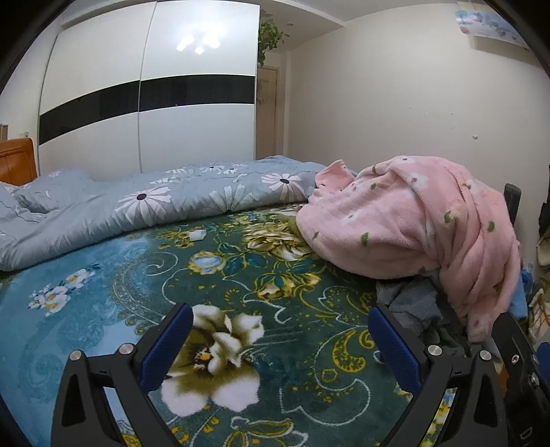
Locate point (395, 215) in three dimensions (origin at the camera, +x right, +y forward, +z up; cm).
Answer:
(14.3, 22.8, 3.2)

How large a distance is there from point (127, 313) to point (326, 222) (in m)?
0.36

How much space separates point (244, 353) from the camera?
21.3cm

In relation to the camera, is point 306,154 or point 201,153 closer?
point 201,153

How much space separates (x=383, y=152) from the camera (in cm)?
178.7

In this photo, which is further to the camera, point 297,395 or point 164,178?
point 164,178

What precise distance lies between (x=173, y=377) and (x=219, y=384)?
0.05 meters

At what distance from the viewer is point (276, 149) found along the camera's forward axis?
132.30 inches

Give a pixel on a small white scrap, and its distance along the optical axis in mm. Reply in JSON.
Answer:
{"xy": [197, 235], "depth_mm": 462}

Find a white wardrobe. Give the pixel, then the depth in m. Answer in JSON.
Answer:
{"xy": [154, 103], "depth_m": 1.209}

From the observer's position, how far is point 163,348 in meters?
0.07

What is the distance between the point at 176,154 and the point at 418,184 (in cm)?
177.3

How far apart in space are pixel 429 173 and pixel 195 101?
5.966 ft

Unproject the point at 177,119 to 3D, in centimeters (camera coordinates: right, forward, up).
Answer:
(-83.1, 137.4, 100.4)

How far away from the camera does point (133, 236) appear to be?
46.8cm

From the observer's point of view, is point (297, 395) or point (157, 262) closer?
point (297, 395)

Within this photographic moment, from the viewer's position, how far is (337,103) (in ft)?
6.88

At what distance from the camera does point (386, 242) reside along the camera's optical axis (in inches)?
9.17

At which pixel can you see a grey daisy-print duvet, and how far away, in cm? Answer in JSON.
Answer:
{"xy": [137, 213], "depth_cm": 47.7}

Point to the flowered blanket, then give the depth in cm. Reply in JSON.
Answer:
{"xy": [206, 309], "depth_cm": 27.2}

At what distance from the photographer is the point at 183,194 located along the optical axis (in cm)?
55.2
